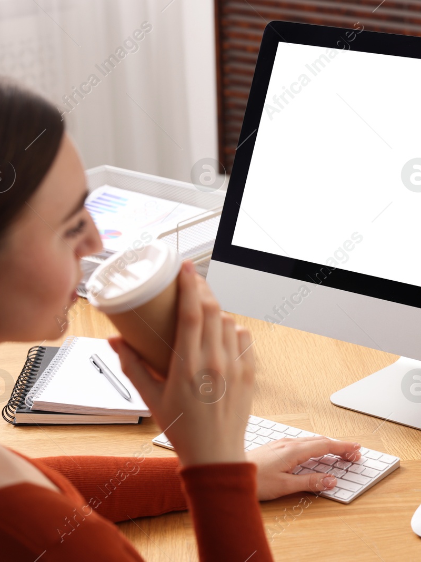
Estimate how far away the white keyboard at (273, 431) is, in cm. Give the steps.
Edge pixels: (160, 434), (361, 493)
True span across the line of sight ≈ 25.6 cm
Span in the image = sqrt((361 - 160)^2 + (493 - 434)^2) = 209 px
Focal length ≈ 800 px
Distance = focal length * true span / span in the image = 800 * 25.6 / 209 = 98.0 cm
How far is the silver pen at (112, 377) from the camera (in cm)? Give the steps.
Edge pixels: (91, 354), (131, 400)
True span across the line of sight ≈ 8.7 cm
Span in the image = sqrt((131 - 91)^2 + (400 - 354)^2) = 61 px
Distance = focal length * true span / span in the image = 800 * 8.7 / 61 = 114.1 cm
